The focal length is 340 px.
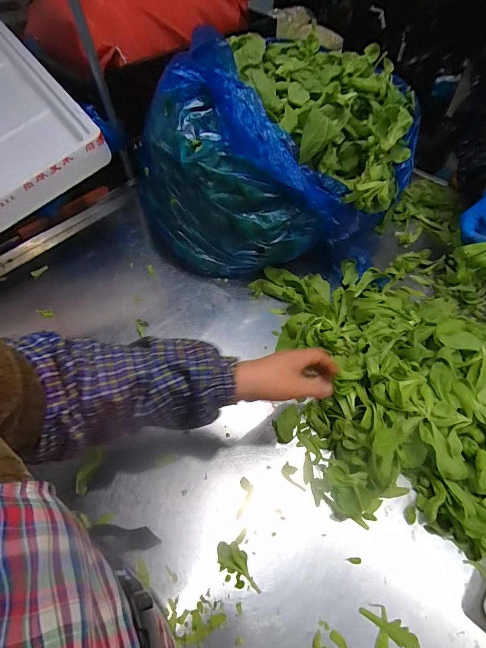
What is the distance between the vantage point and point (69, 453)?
14.75 inches

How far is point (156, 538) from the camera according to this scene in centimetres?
42.4

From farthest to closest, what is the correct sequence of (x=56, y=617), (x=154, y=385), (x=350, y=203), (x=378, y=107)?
(x=378, y=107) → (x=350, y=203) → (x=154, y=385) → (x=56, y=617)

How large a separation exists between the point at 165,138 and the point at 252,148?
165mm

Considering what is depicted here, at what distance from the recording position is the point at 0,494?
0.712ft

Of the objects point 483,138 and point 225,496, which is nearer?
point 225,496

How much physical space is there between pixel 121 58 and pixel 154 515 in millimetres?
835

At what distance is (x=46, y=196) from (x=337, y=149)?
0.499m

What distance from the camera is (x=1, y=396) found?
0.280 meters

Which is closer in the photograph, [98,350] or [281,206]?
[98,350]

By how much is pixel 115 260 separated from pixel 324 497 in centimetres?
63.4

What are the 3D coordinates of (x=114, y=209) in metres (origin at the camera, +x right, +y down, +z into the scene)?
(-0.309, -0.275, 0.869)

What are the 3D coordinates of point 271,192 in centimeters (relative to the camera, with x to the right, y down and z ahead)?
(4.8, -20.9, 56.1)

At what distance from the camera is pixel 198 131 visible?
57.1 centimetres

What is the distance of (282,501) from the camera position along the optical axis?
0.449 m

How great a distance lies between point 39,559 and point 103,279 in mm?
597

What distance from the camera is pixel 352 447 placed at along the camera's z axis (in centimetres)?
44.6

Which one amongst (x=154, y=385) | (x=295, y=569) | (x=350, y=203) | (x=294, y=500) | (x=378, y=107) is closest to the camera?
(x=154, y=385)

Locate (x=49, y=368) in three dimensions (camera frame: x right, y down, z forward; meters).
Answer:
(-0.185, 0.044, 0.333)

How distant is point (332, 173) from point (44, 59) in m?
0.675

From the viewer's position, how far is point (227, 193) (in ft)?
1.888

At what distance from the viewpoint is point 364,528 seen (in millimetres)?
426

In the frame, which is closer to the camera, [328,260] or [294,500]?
[294,500]
